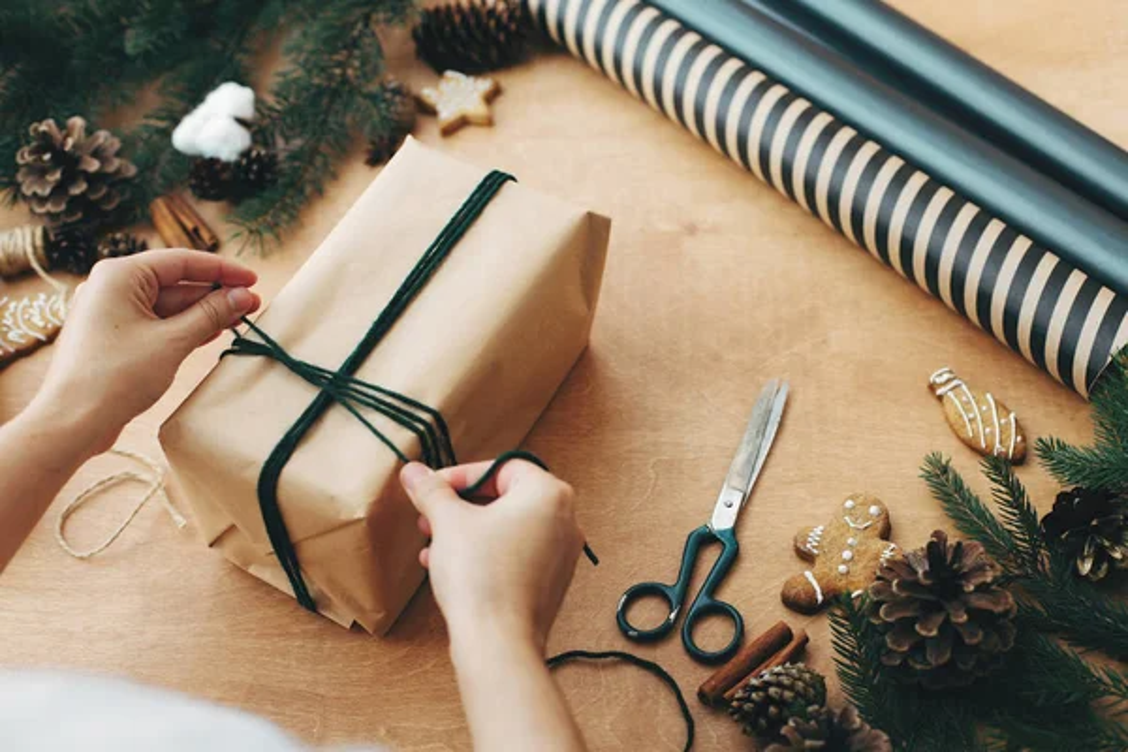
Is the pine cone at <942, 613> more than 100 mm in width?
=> No.
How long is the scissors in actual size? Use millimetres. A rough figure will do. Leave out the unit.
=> 172
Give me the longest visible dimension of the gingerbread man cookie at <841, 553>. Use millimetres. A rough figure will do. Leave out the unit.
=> 83
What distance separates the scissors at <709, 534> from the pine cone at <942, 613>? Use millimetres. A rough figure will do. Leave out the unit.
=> 161
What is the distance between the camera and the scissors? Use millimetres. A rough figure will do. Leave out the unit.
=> 1028
